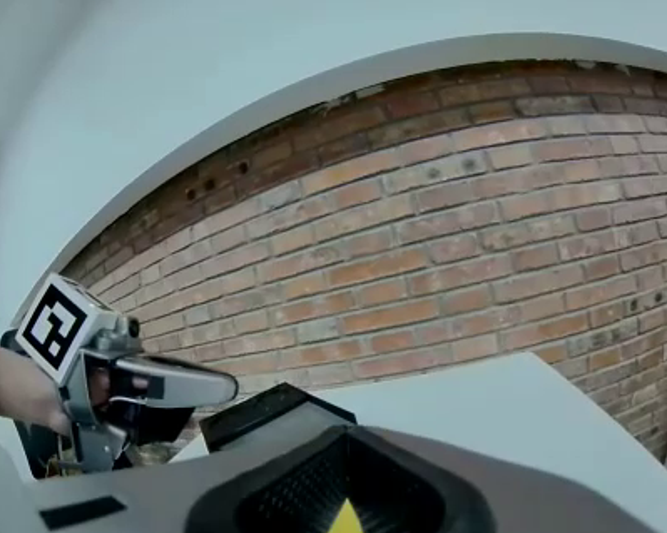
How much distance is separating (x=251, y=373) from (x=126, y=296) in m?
0.602

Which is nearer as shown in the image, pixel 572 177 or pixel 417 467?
pixel 417 467

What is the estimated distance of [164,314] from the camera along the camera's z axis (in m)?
0.756

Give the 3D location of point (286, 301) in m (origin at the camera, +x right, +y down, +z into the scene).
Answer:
(-0.119, 0.088, 0.632)

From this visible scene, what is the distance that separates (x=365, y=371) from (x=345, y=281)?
0.229m

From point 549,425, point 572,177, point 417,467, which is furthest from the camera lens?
point 572,177

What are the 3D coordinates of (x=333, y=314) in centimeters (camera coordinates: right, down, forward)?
(-0.1, 11.7, 60.0)

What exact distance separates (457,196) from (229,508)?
0.601 meters

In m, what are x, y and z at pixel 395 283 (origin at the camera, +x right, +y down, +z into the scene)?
(0.140, 0.037, 0.559)

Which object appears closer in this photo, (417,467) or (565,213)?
(417,467)

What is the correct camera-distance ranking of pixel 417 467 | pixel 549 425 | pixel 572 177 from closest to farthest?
pixel 417 467
pixel 549 425
pixel 572 177

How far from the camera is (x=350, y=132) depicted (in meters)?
0.578

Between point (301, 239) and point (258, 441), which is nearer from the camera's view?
point (258, 441)

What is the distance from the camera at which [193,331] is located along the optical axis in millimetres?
722

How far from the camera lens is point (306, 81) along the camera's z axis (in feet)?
1.535

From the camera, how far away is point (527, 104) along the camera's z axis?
0.462m

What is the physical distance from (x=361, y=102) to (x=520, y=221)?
18.15 inches

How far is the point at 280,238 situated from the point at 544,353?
27.81 inches

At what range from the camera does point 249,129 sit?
58.1cm

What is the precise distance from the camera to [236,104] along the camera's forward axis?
19.70 inches

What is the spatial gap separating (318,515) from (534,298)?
2.015 ft

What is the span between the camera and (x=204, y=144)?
57.6 centimetres

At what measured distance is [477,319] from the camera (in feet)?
1.667
